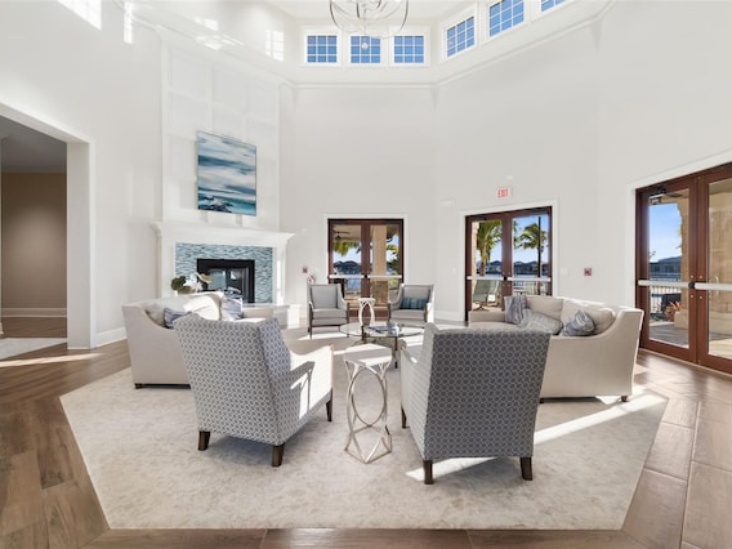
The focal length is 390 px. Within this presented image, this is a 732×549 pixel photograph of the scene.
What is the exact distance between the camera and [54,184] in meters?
9.33

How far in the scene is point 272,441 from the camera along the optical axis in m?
2.39

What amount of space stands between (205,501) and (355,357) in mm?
3144

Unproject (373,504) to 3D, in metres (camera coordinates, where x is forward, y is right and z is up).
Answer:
(2.03, 0.04, -1.19)

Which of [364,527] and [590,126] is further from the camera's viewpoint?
[590,126]

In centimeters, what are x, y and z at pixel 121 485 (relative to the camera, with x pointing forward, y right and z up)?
(225, -136, -118)

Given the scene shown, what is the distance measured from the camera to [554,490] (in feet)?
7.03

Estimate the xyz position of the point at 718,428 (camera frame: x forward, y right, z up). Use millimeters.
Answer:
(2918, 2699, -1178)

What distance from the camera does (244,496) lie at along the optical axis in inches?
83.6

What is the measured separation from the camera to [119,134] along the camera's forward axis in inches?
250

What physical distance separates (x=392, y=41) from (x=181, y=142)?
16.8 ft

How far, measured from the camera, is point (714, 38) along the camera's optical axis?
14.0 feet

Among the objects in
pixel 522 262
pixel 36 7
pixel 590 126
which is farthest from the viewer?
pixel 522 262

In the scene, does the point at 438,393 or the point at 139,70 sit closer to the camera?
the point at 438,393

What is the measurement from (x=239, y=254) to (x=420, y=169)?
14.4 ft

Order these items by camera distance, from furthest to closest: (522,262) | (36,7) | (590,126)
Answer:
(522,262), (590,126), (36,7)

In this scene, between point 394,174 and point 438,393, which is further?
point 394,174

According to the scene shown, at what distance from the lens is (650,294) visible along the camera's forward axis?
5601mm

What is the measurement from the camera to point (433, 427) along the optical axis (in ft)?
6.95

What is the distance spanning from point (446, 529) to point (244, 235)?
6.98 meters

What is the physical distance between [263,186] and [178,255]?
7.43 ft

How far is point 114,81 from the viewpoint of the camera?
20.4 feet

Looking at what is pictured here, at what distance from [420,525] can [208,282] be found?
255 inches
